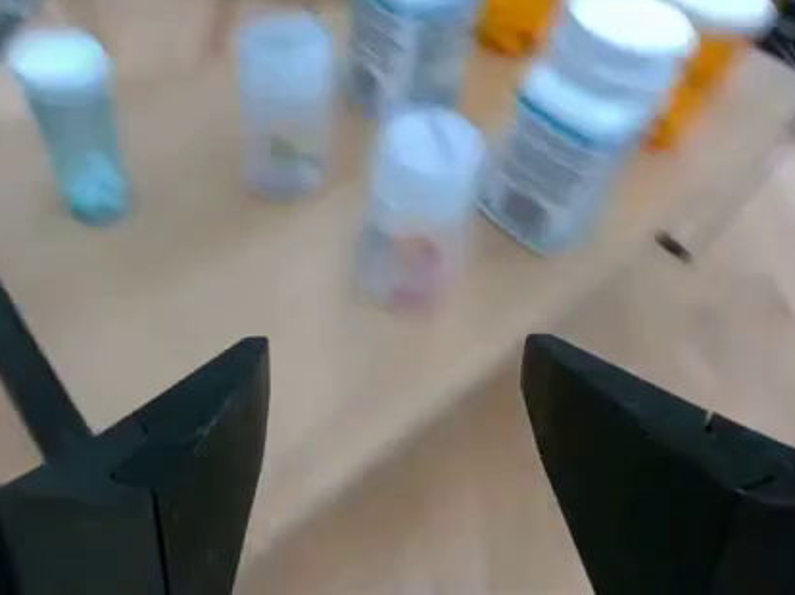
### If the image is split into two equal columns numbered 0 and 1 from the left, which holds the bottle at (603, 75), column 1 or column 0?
column 1

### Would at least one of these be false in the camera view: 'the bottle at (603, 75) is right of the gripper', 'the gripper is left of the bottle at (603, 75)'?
no

